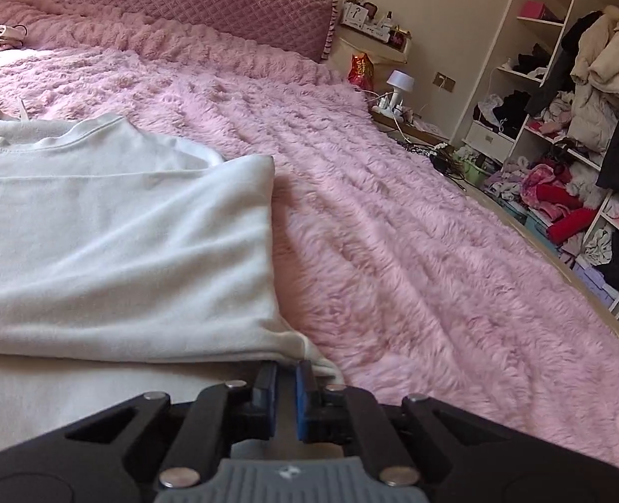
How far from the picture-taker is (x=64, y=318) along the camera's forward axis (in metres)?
0.136

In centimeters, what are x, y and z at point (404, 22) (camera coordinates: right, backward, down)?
(61.8, -201.7, -146.5)

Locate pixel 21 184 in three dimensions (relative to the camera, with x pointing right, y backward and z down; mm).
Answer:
(-203, -206, -53)

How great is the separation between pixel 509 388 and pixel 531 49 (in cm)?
305.7

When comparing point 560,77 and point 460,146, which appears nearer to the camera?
point 560,77

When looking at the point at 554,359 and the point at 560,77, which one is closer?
the point at 554,359

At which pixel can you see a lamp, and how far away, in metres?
(398, 81), 1.388 metres

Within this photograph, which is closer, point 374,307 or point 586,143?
point 374,307

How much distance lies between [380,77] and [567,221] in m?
1.247

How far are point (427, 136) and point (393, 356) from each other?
141.8cm

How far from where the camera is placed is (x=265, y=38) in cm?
165.6

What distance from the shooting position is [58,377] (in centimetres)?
11.4

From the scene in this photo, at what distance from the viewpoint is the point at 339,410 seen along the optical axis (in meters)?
0.090

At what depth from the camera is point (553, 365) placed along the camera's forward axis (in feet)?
0.761

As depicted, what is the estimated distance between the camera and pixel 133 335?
5.59 inches

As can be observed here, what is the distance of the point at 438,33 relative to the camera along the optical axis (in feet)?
6.874

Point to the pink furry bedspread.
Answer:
[395, 223]

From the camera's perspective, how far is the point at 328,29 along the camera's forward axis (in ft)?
5.702

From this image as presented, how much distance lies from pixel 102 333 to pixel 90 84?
2.009ft
